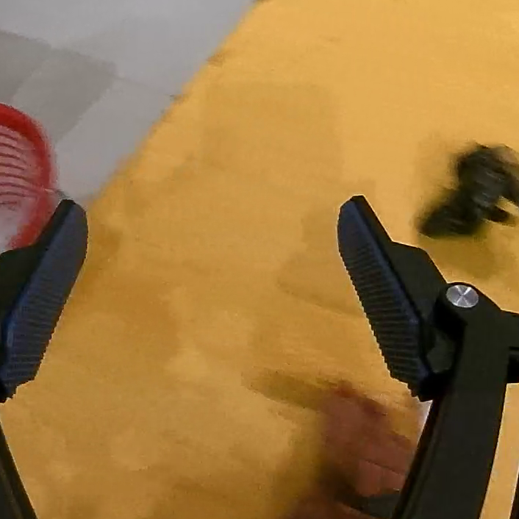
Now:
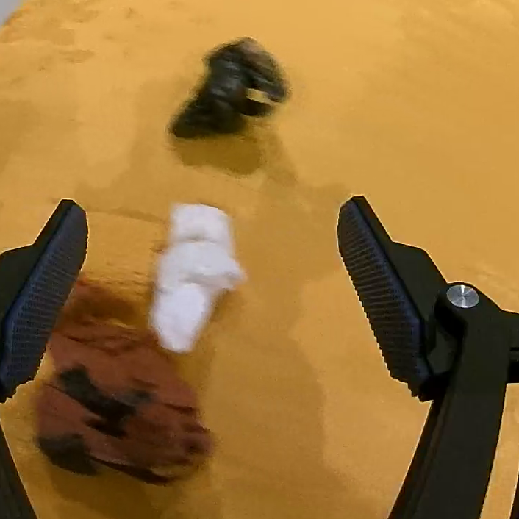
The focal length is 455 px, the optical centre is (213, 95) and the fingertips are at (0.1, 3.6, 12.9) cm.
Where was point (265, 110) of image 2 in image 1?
[507, 218]
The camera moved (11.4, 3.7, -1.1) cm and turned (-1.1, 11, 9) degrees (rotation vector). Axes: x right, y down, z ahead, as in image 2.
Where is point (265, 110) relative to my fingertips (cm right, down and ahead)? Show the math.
In image 1: (507, 218)
Lens distortion: too large to triangulate
Depth by eye ≈ 28.1 cm
Right of the camera = (x − centre x) × depth / focal length = (265 − 213) × 28.1 / 455 = 3.2 cm
Down from the camera = (y − centre y) × depth / focal length = (110 − 95) × 28.1 / 455 = 0.9 cm
From the fingertips = (right, down, depth) − fingertips = (3.2, 0.9, 28.1) − (0.1, 3.6, 12.9) = (3.1, -2.7, 15.2) cm
Between the fingers? no
